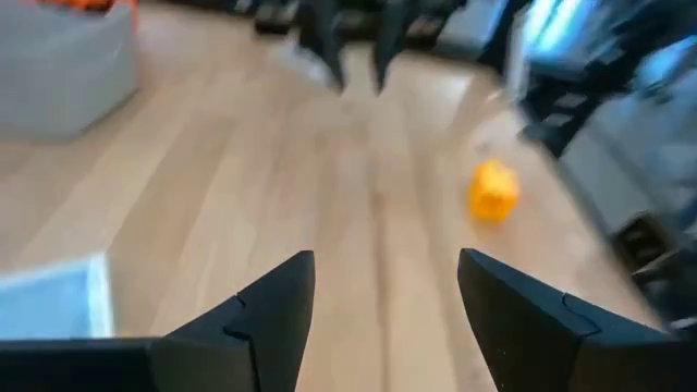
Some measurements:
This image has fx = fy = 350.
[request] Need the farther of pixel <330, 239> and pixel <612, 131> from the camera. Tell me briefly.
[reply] Farther: pixel <612, 131>
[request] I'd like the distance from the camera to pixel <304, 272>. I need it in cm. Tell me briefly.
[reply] Estimated at 9.0 centimeters.
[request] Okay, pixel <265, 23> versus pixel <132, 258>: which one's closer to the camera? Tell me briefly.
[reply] Pixel <132, 258> is nearer the lens.
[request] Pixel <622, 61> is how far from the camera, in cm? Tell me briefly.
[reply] The camera is 61.4 centimeters from pixel <622, 61>.
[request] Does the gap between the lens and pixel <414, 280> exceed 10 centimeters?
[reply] Yes
